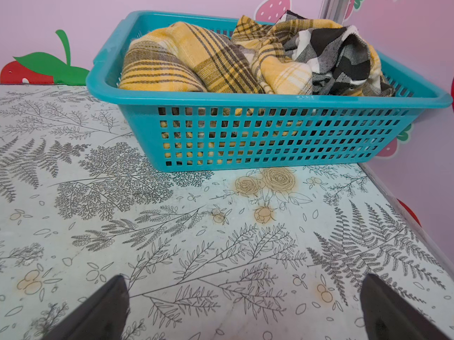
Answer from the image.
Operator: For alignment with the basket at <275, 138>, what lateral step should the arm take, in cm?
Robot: Right 3.5 centimeters.
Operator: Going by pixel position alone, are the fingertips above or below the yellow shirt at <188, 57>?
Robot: Below.
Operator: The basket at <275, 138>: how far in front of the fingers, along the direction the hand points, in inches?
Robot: 6.4 inches.
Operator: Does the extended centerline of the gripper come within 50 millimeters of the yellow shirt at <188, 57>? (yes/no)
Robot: No.
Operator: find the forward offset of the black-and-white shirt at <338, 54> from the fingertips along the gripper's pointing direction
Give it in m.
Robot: 0.192 meters.
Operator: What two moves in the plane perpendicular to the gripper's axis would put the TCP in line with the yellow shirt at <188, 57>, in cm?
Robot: Left 5.2 centimeters; up 6.1 centimeters.
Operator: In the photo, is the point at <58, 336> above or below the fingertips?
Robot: Below.
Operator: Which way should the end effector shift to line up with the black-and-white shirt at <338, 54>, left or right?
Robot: Right.
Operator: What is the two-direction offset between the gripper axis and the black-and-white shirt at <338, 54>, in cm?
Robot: Right 9.8 centimeters; up 6.4 centimeters.
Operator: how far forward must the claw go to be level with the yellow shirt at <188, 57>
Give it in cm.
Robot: 19.0 centimeters.
